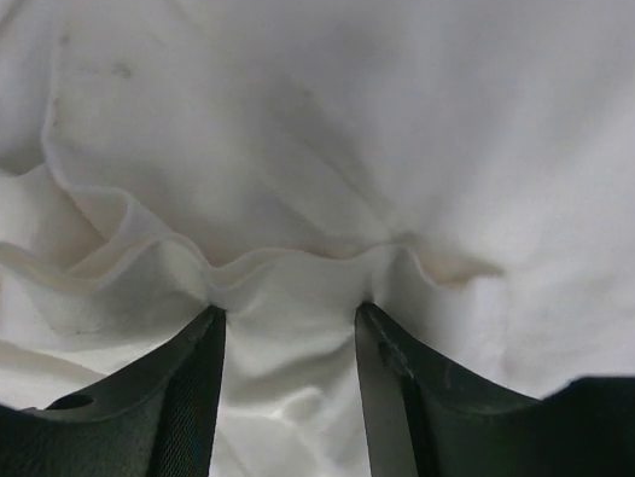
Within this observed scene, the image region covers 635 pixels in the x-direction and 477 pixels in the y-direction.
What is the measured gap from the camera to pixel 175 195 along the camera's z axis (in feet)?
0.423

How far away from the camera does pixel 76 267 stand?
0.134 meters

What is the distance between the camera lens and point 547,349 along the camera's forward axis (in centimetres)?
17.3

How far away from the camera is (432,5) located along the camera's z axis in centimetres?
10.9

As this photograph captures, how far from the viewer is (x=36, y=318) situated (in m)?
0.133

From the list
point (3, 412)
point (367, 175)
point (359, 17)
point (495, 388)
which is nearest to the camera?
point (3, 412)

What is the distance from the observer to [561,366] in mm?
178

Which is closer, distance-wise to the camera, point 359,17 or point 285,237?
point 359,17

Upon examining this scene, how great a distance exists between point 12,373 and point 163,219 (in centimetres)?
8.5

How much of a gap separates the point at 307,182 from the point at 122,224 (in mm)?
52

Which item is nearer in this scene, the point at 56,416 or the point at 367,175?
the point at 56,416

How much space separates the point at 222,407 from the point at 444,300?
3.49 inches

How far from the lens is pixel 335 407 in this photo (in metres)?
0.170

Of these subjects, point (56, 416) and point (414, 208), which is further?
point (414, 208)

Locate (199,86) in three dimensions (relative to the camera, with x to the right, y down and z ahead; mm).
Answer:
(-28, -36, 114)

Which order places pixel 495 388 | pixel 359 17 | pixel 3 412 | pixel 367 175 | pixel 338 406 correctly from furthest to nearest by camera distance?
pixel 338 406 → pixel 367 175 → pixel 359 17 → pixel 495 388 → pixel 3 412

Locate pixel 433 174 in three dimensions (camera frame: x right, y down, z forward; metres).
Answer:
(0.032, -0.017, 0.131)

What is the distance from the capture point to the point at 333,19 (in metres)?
0.108

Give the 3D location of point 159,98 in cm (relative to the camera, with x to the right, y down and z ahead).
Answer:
(-3.9, -3.4, 11.6)

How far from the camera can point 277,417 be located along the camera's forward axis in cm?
17.5

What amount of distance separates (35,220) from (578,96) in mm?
149

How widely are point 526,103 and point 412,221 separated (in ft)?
0.139

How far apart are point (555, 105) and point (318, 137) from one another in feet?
0.204
